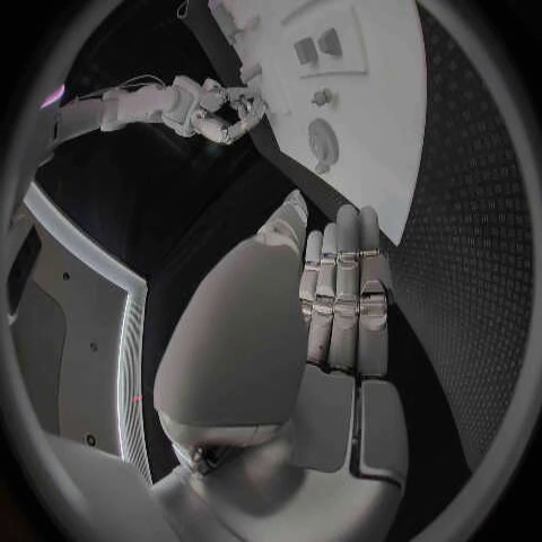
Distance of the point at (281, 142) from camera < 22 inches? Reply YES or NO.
YES
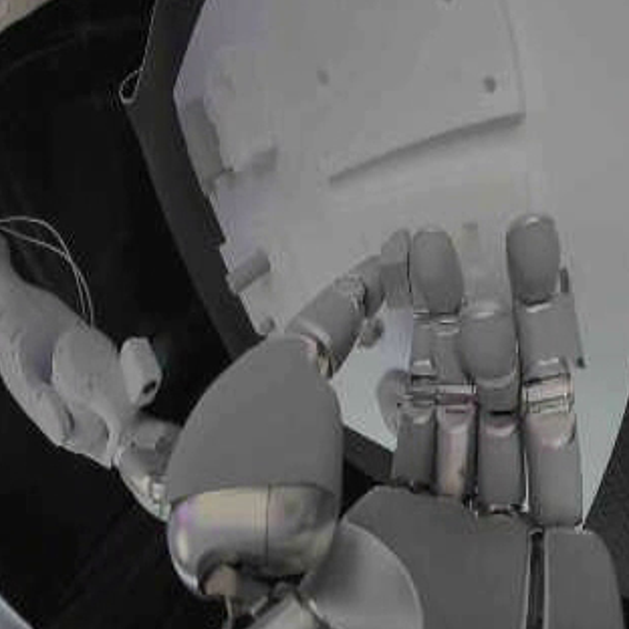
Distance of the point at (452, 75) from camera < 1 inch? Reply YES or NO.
NO
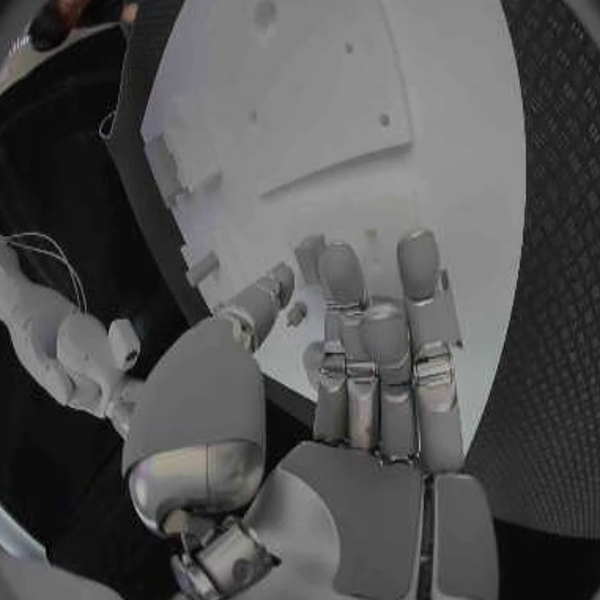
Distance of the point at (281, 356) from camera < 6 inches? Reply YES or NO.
NO
